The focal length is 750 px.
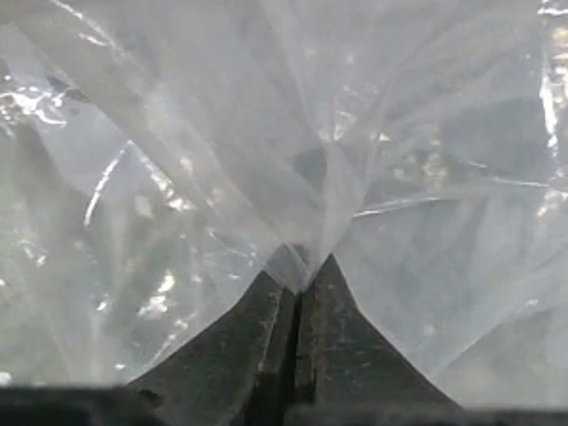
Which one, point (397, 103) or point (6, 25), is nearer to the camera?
point (6, 25)

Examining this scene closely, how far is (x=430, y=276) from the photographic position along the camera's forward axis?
0.23m

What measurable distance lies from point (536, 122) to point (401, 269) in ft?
0.20

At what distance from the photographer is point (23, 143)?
0.18m

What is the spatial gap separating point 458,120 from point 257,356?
0.14 meters

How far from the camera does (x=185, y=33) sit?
0.592 feet

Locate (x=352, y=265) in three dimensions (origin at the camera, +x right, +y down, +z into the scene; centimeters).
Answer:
(2.1, 1.6, 22.6)

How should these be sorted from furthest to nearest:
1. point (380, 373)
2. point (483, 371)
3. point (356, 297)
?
point (483, 371)
point (356, 297)
point (380, 373)

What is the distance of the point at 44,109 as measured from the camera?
0.598 ft

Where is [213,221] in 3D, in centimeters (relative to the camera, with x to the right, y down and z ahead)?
(-1.9, 0.2, 20.8)

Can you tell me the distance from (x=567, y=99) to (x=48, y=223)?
15.1cm

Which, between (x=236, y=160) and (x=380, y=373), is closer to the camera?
(x=380, y=373)

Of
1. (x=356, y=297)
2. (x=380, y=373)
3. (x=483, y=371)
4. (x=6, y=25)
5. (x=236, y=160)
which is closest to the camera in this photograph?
(x=380, y=373)

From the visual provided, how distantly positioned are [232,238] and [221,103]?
0.04m

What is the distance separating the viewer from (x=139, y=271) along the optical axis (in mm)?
210

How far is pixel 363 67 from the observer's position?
0.639 ft

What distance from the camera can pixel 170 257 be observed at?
0.21 m

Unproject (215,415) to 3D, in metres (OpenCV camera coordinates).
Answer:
(-0.006, 0.019, 0.073)

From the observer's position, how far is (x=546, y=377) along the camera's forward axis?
27.3cm

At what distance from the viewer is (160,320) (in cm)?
22.1

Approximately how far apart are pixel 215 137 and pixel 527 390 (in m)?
0.16

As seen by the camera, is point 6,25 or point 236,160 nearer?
point 6,25

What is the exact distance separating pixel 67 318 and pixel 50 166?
4.7cm
